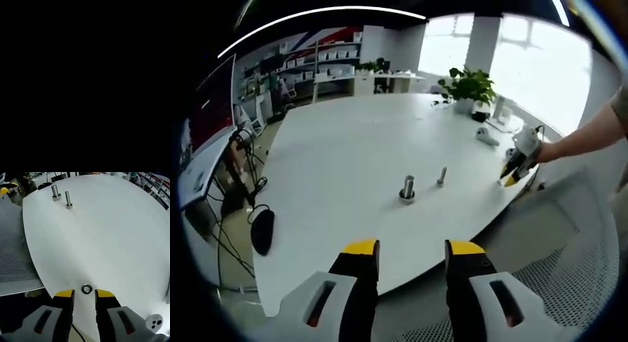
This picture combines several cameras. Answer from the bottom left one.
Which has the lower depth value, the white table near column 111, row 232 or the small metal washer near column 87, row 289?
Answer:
the small metal washer
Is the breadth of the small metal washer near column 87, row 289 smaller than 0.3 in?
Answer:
no
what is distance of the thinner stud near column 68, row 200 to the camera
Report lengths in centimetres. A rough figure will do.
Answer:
approximately 17 cm
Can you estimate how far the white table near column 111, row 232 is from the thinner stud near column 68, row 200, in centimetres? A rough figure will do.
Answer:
approximately 15 cm
